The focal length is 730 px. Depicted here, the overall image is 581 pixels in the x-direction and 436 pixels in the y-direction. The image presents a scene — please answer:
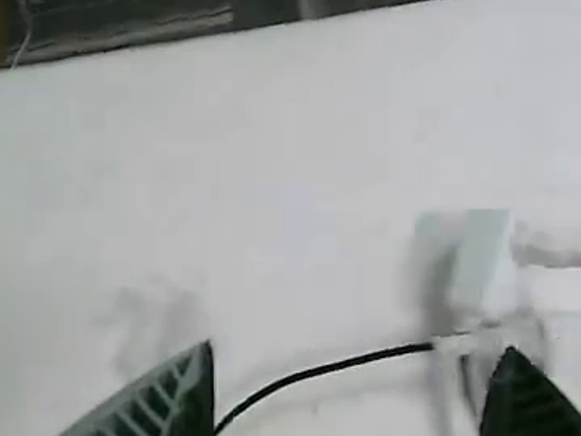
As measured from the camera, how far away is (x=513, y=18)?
387mm

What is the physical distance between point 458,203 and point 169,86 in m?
0.16

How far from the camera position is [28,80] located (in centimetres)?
38.9

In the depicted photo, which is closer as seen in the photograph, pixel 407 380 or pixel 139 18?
pixel 407 380

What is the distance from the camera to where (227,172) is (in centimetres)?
35.9

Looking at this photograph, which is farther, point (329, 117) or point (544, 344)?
point (329, 117)

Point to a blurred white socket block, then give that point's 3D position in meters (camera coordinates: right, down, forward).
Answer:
[468,260], at (0.077, 0.018, 0.320)

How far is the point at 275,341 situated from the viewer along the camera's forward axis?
322 millimetres

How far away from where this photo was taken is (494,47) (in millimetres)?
380

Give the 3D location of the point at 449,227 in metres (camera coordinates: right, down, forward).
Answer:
(0.073, 0.005, 0.340)

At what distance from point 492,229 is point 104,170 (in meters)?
0.19

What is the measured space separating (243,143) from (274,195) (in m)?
0.03

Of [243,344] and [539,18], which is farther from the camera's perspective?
[539,18]

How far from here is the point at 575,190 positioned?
1.128 feet

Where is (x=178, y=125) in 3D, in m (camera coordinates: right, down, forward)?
(-0.057, -0.047, 0.372)

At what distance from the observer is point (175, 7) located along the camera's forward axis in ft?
4.42

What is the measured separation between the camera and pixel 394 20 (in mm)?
391

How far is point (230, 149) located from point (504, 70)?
14.3 cm
